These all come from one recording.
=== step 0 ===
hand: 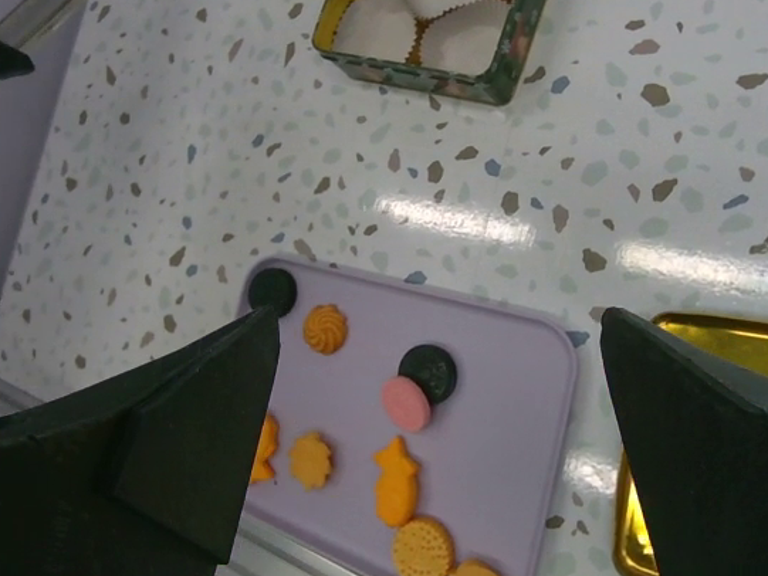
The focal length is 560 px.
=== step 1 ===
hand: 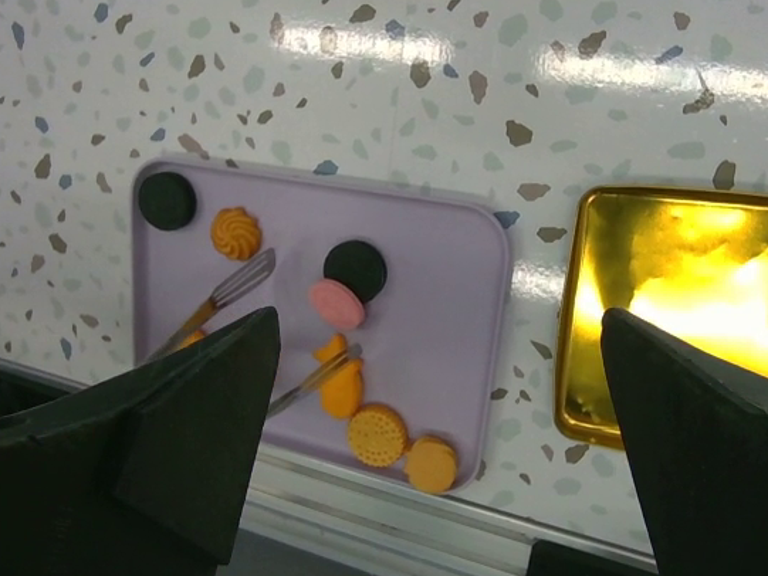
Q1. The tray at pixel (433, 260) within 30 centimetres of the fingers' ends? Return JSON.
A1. {"answer": true}

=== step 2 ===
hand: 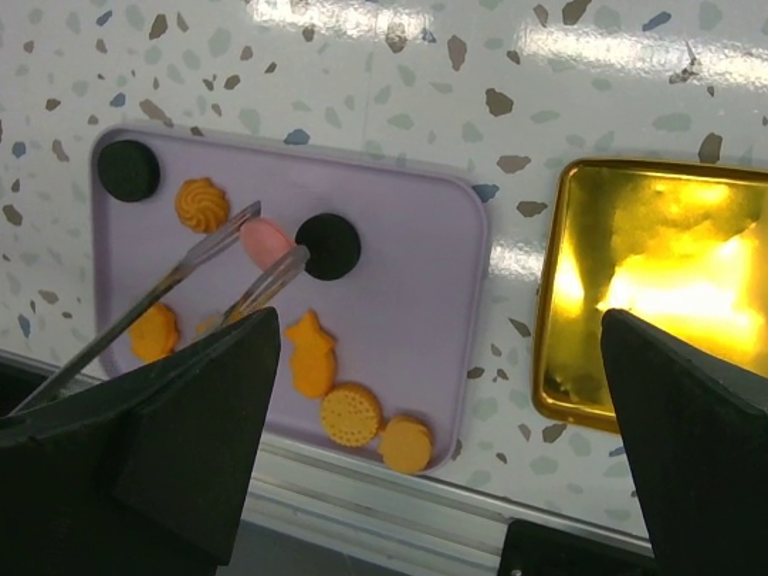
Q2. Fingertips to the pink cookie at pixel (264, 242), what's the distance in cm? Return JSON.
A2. {"answer_cm": 24.5}

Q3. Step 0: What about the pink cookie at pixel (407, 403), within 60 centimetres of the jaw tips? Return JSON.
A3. {"answer": true}

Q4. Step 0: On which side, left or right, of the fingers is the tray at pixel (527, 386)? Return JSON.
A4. {"answer": "right"}

